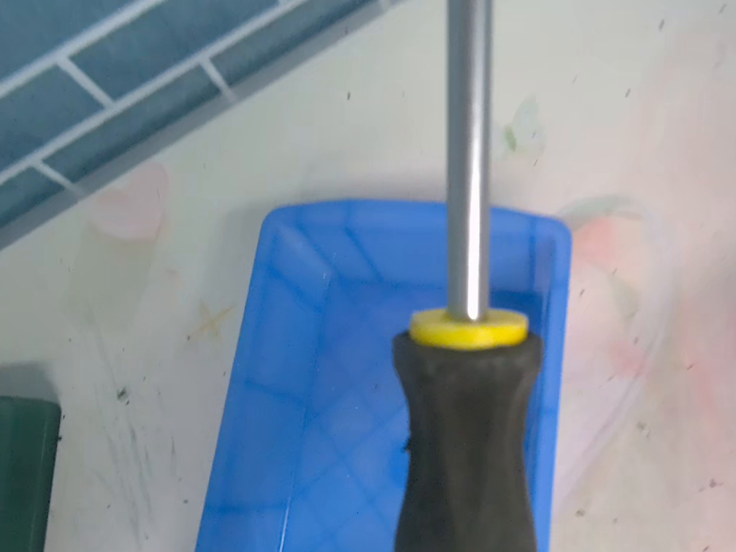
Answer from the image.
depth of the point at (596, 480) 20.2 centimetres
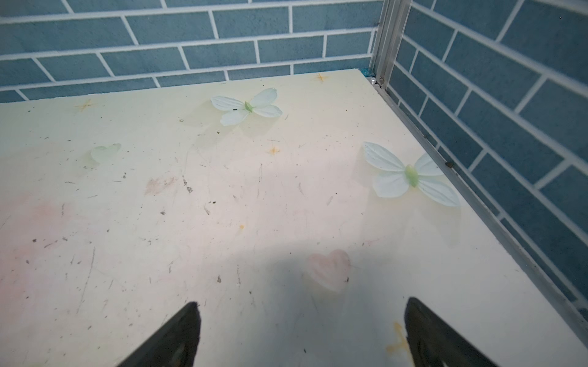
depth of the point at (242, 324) 14.7 centimetres
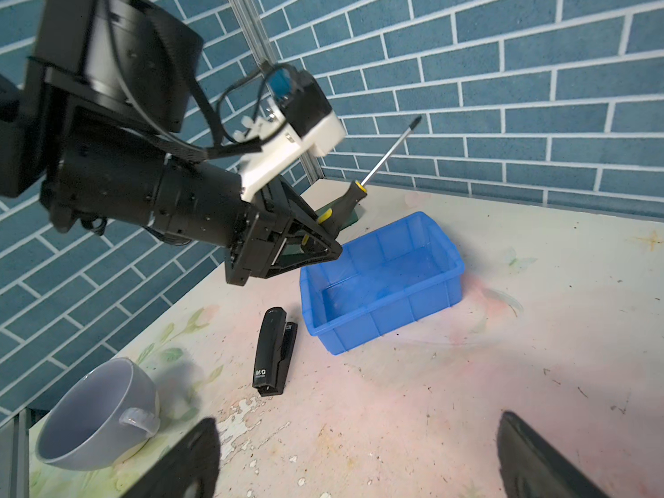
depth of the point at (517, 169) 46.1 centimetres
